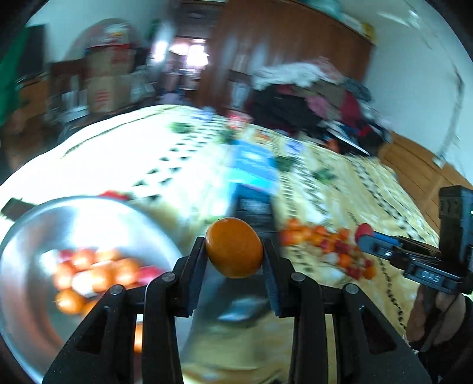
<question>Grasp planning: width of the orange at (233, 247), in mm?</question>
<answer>33 millimetres, roughly.</answer>
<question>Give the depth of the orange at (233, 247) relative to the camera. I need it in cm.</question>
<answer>About 10.2 centimetres from the camera.</answer>
